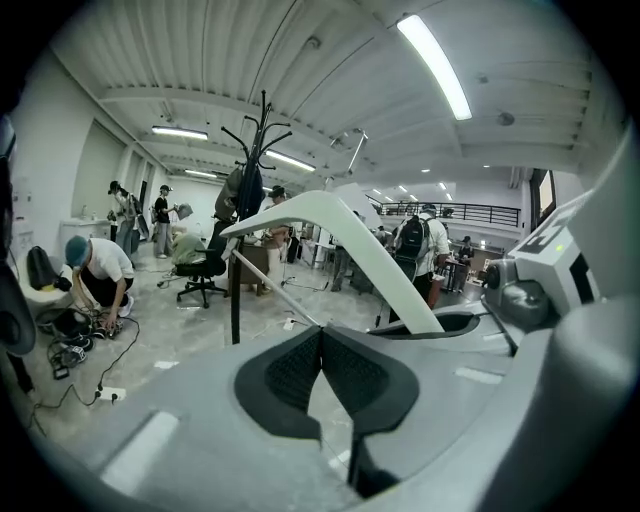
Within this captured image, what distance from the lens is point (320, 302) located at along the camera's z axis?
2410 millimetres

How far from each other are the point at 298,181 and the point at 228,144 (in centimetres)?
245.4

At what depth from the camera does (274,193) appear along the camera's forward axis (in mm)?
2171

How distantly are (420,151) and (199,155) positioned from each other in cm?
577.9

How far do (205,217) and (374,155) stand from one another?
5.523 metres

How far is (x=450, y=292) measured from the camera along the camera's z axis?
3001 mm

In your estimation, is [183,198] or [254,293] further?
[183,198]

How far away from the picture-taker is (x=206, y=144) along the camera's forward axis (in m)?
2.756

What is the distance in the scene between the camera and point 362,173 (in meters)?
3.708

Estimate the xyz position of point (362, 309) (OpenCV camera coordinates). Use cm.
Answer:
(70.6, 91.3, 239.2)

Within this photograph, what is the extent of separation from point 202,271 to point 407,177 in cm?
460.3

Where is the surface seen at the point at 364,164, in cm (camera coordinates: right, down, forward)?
(103.6, -212.3, 315.1)

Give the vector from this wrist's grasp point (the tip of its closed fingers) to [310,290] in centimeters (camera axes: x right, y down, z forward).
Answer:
(-19.6, 63.4, 275.2)

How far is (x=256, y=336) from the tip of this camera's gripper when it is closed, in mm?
1582

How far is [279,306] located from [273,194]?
167.4cm

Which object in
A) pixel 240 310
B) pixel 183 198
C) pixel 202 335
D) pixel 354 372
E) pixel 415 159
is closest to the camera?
pixel 354 372

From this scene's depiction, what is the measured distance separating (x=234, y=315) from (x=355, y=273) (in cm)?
304.6

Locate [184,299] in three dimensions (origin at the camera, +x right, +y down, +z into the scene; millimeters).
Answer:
(-1769, 582, 1535)

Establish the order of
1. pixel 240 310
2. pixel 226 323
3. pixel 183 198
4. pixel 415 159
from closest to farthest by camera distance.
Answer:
pixel 226 323 < pixel 240 310 < pixel 415 159 < pixel 183 198

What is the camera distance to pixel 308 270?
169.40 inches

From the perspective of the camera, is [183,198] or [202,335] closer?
[202,335]

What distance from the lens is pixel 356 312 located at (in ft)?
7.385

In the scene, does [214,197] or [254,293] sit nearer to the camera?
[254,293]

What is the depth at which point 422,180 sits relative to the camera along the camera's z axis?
10.429 ft

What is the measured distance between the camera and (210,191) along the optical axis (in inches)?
178.08

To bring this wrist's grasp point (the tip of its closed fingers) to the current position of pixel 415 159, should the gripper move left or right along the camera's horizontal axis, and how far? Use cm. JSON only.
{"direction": "right", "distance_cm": 197.3}

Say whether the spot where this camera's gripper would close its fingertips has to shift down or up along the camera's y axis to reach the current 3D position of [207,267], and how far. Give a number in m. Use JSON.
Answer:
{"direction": "down", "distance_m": 0.100}
